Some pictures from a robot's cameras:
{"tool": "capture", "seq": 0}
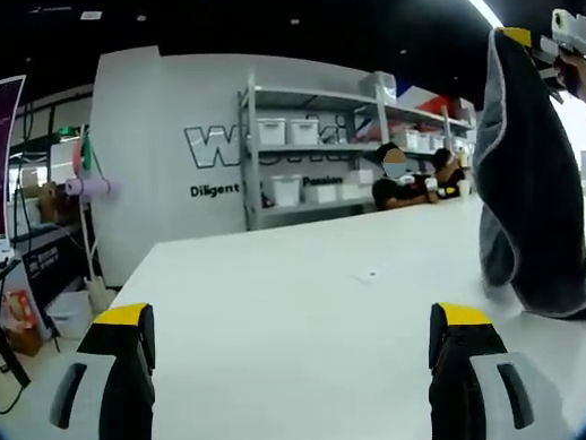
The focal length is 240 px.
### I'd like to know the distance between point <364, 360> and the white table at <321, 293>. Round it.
0.17 m.

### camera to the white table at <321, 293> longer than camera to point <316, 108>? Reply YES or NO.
NO.

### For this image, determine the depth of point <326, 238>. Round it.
0.74 m.

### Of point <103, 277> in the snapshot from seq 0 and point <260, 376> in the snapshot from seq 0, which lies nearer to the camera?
Point <260, 376> in the snapshot from seq 0.

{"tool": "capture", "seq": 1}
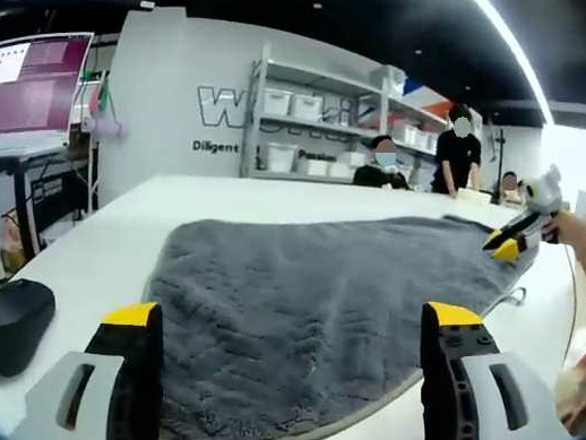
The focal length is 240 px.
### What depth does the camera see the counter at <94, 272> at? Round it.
0.18 m.

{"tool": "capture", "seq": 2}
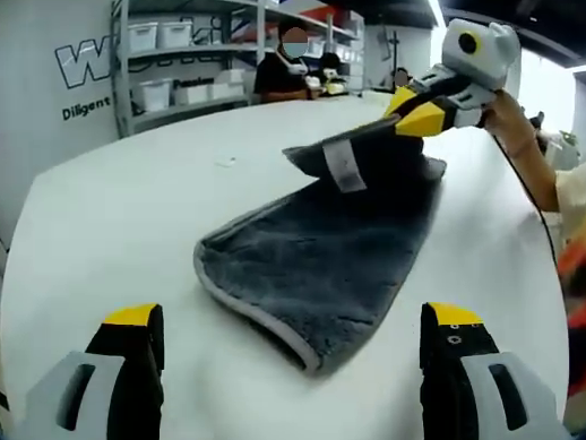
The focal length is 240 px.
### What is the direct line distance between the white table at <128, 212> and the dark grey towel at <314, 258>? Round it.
0.27 m.

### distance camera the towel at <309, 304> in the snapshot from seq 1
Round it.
0.19 m.

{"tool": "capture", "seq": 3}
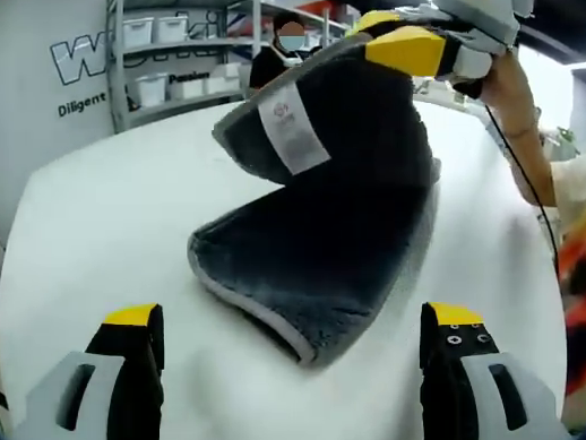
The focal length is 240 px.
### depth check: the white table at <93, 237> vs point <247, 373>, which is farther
The white table at <93, 237>.

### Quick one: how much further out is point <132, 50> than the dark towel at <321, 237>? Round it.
0.98 m.

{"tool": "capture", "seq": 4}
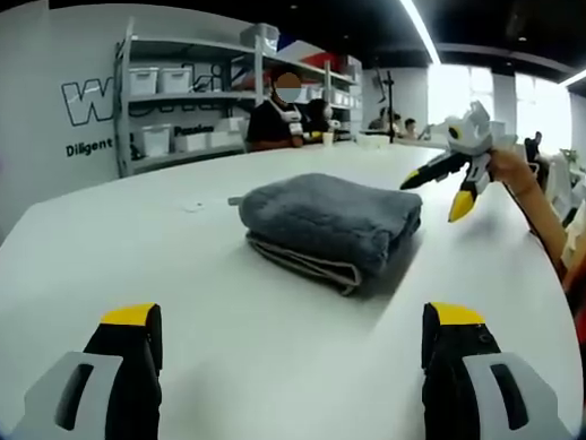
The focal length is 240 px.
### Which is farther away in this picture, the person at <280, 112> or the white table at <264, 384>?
The person.

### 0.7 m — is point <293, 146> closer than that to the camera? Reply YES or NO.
NO.

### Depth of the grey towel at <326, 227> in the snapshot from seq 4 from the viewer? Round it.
0.21 m.

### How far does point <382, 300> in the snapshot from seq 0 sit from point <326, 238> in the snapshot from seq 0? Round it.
0.41 m.

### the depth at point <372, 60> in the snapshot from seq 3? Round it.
0.10 m.

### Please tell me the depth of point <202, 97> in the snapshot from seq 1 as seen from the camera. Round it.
2.35 m.

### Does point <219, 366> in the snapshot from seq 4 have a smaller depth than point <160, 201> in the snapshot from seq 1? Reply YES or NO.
YES.

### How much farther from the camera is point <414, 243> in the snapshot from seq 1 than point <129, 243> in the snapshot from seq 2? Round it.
0.13 m.

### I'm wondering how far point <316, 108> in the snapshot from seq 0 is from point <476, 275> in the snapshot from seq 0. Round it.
2.79 m.

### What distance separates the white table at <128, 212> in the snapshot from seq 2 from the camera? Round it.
0.29 m.

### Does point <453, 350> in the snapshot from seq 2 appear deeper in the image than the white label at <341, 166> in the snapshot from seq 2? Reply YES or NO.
NO.

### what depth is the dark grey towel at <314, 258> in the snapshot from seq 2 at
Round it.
0.20 m.

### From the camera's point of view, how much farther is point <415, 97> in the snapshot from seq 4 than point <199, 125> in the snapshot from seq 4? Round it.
2.36 m.

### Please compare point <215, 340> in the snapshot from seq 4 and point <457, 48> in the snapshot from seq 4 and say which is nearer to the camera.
Point <215, 340> in the snapshot from seq 4.

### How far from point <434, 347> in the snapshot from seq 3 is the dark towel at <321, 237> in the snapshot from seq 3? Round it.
0.15 m.

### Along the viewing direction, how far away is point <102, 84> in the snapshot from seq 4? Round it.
1.55 m.

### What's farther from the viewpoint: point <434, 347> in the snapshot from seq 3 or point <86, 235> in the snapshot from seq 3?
Point <86, 235> in the snapshot from seq 3.

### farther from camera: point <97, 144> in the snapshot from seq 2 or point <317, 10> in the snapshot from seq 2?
Point <317, 10> in the snapshot from seq 2.

